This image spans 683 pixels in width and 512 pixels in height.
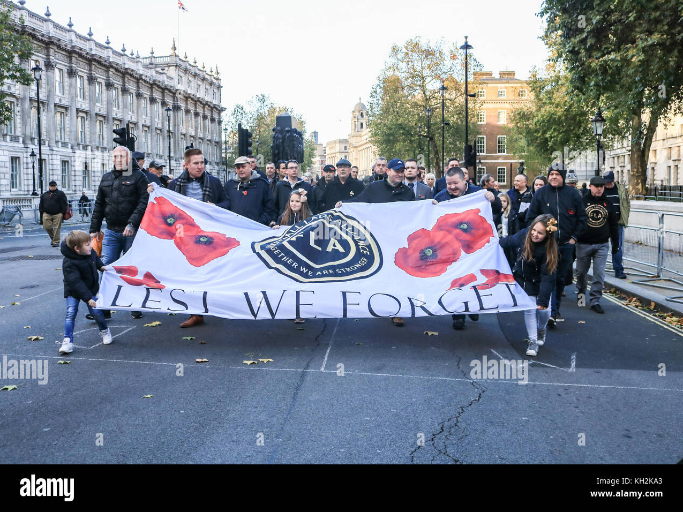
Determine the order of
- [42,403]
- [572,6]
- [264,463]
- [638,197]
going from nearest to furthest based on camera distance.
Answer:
[264,463]
[42,403]
[572,6]
[638,197]

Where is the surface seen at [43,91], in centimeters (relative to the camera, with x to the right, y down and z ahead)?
(-2519, -1389, 5511)

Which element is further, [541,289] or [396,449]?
[541,289]

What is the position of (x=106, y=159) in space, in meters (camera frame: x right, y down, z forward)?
(-23.59, -9.70, 65.37)

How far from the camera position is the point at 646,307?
33.3 ft

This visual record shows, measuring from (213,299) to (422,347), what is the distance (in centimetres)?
246

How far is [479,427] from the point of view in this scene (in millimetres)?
4801

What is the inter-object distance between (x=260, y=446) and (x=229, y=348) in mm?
2923

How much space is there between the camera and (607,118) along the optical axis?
1559 inches

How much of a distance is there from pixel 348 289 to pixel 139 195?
10.8 feet

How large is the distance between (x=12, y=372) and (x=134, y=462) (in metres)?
2.75

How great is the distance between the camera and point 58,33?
191 feet

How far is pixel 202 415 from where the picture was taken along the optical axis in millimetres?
5019

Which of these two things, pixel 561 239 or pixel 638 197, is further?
pixel 638 197

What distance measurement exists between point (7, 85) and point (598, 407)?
5264 centimetres

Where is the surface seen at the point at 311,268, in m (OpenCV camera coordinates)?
(-0.36, 0.14, 7.80)

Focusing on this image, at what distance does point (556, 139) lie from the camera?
150 ft

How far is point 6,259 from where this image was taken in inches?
658

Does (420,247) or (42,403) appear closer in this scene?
(42,403)

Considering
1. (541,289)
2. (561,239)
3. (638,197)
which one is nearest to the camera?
(541,289)

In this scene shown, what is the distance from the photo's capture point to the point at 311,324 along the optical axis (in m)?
8.65

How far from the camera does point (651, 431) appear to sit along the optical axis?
473 cm
